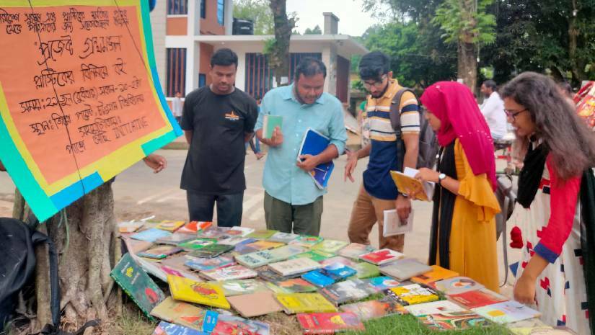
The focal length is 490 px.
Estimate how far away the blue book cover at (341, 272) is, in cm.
246.9
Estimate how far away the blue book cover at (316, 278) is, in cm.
237.7
